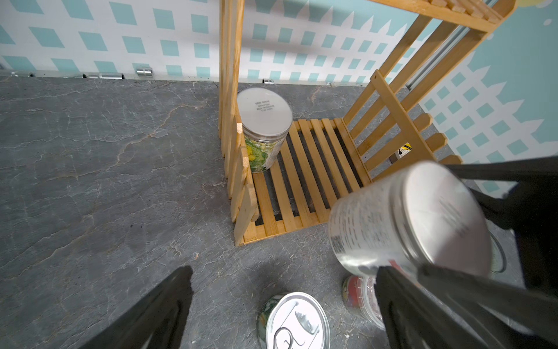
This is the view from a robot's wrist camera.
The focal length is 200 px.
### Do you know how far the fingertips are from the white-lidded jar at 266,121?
I estimate 20.4 centimeters.

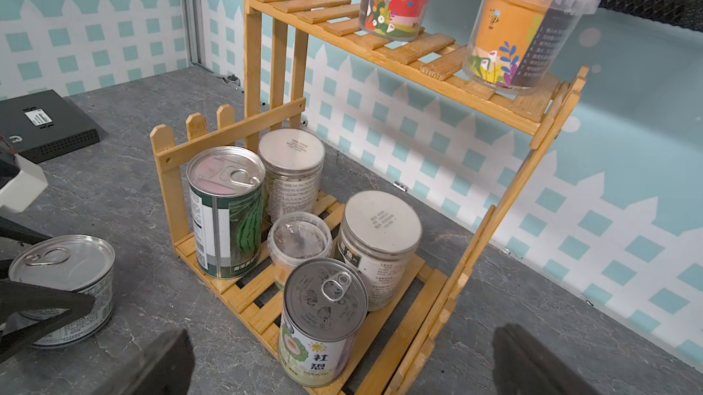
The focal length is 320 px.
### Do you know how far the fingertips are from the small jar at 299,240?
I estimate 26.4 centimeters.

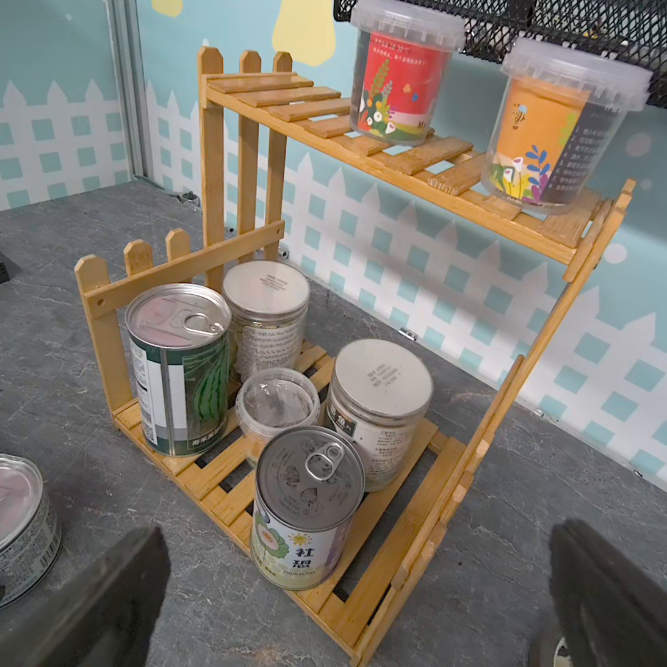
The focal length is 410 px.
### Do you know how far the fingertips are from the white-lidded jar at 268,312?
I estimate 30.0 centimeters.

